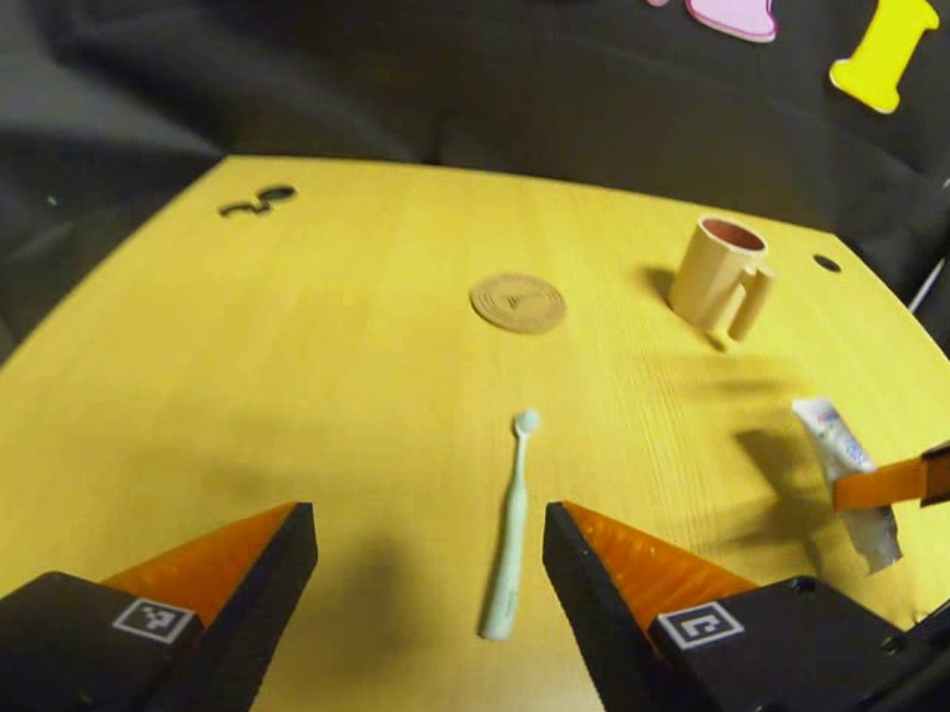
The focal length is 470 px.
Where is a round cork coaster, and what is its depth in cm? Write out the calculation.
Pixel: (517, 302)
Edge pixels: (472, 304), (565, 304)
Apparent span = 565 - 472 = 93 px
Physical span ≈ 8.8 cm
Depth = focal length * physical span / apparent span = 470 * 8.8 / 93 = 44.5 cm
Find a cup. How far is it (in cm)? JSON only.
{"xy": [715, 272], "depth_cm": 38.2}
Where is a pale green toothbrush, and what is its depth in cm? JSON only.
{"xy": [513, 523], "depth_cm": 24.3}
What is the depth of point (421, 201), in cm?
58.3
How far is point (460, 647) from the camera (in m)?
0.179
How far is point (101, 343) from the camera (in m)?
0.329
